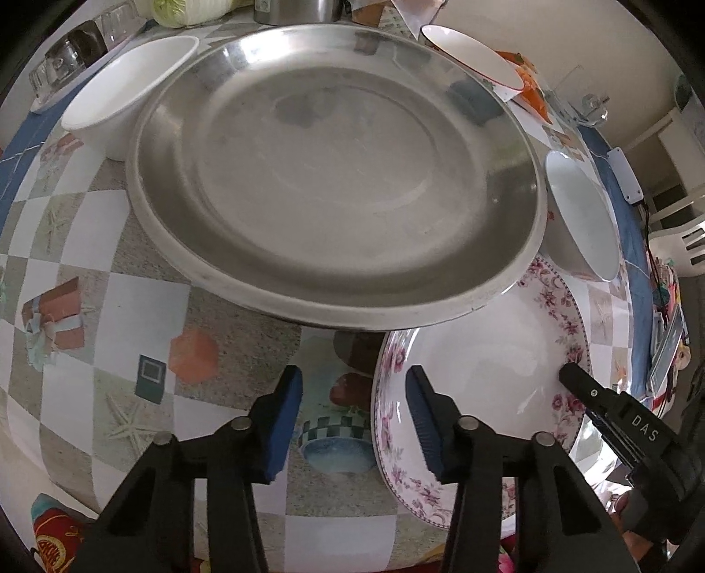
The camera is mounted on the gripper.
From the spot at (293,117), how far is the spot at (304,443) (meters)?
0.189 m
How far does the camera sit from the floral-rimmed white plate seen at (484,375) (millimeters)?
151 mm
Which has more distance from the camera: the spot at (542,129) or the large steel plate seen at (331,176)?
the spot at (542,129)
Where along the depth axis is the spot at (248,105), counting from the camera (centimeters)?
13.0 cm
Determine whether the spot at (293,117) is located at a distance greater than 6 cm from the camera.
yes
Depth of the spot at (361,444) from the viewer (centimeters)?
13.4 cm
